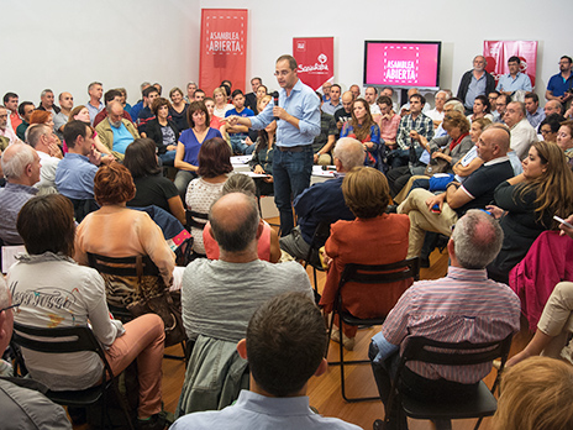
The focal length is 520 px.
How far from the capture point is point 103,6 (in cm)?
1032

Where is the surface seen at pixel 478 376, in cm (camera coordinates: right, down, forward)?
(76, 64, 212)

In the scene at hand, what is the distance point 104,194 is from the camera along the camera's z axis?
263 centimetres

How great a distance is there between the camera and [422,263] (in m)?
4.81

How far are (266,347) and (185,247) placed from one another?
88.5 inches

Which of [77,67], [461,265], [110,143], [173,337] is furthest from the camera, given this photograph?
[77,67]

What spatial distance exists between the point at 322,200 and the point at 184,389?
190cm

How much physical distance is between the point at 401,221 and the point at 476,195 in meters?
1.30

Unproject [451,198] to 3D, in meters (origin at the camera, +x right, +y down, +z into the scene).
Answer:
(1.25, -0.13, 4.04)

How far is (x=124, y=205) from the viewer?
2755 millimetres

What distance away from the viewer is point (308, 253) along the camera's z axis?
3697mm

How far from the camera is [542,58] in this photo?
32.5 feet

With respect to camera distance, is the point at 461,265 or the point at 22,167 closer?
the point at 461,265

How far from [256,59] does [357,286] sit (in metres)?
11.0

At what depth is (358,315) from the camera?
9.27 ft

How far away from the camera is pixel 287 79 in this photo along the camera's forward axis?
4967 mm

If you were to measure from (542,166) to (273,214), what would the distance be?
142 inches

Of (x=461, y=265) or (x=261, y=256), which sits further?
(x=261, y=256)

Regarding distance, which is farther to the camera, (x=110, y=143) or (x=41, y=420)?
(x=110, y=143)

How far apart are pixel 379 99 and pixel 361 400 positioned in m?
5.50

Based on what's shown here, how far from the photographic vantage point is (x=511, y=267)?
11.0ft

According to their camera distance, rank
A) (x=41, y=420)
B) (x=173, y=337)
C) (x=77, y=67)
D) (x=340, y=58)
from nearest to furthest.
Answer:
(x=41, y=420) → (x=173, y=337) → (x=77, y=67) → (x=340, y=58)

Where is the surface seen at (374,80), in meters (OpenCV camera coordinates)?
(1.89, -2.88, 11.30)
